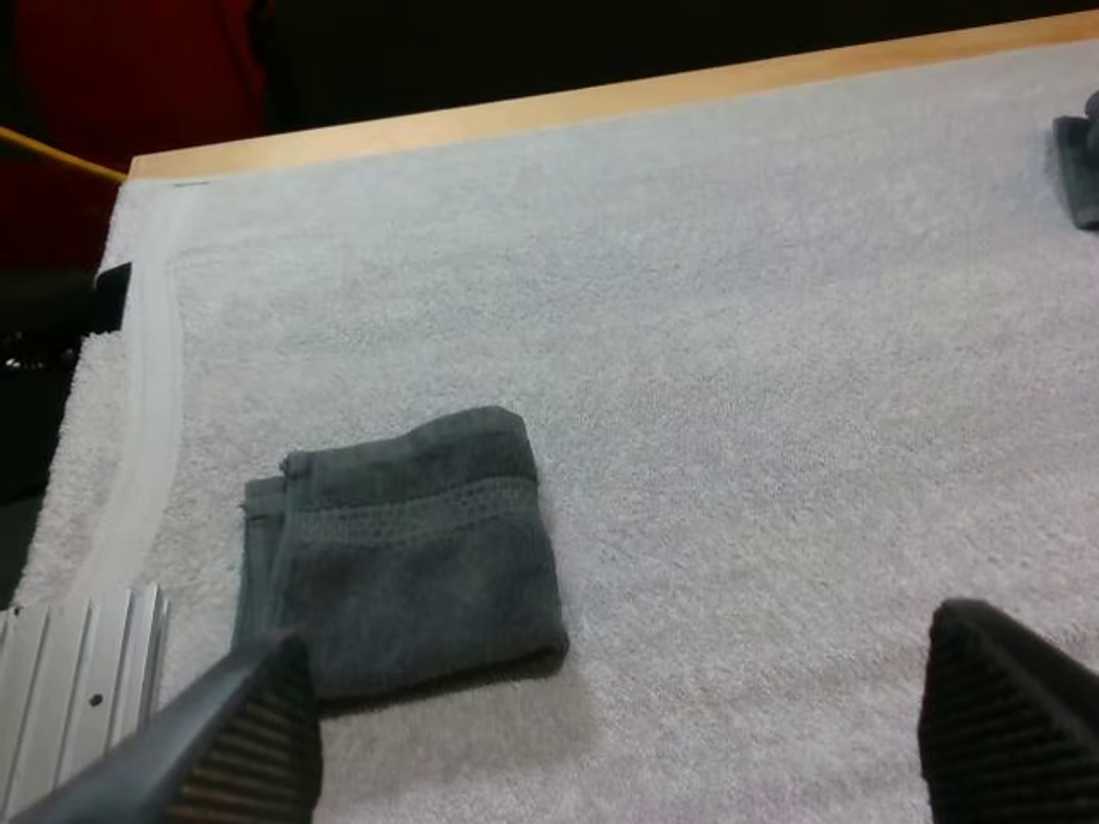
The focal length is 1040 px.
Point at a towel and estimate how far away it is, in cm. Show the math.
Position in the image: (399, 550)
Endpoints: (240, 588), (546, 534)
Size in pixels = √((546 - 240)² + (588 - 534)²) = 311 px
Physical size ≈ 14.5 cm
Distance = focal length × physical size / size in pixels = 1040 × 14.5 / 311 = 48.5 cm
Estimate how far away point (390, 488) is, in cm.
51.4
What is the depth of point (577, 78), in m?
1.240
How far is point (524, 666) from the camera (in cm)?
46.1
